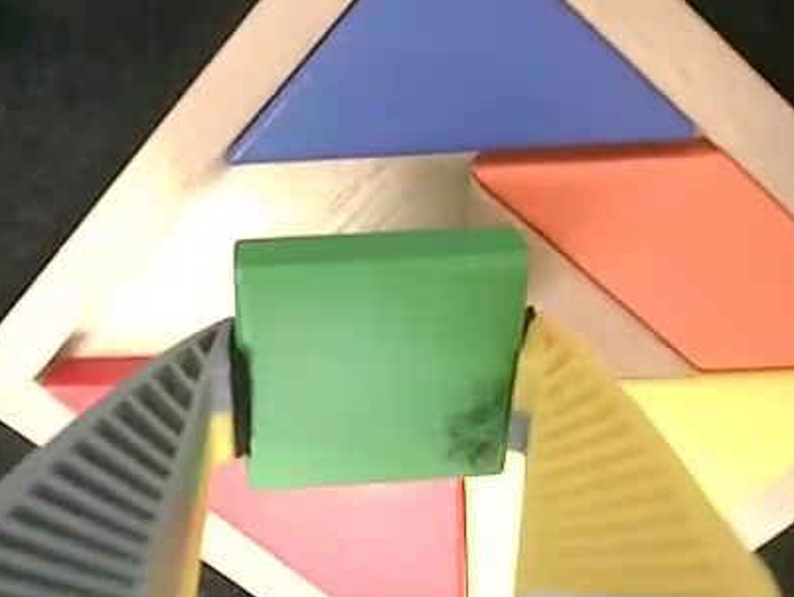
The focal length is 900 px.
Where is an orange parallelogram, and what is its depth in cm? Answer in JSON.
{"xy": [694, 252], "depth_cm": 13.2}
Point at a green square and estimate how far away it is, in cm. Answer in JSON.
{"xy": [380, 418], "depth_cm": 12.1}
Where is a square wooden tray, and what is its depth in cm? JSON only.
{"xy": [275, 44], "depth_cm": 12.4}
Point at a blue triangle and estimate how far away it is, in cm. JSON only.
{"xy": [467, 44], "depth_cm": 12.2}
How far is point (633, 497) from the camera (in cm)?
9.2
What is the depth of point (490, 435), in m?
0.124
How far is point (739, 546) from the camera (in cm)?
8.4
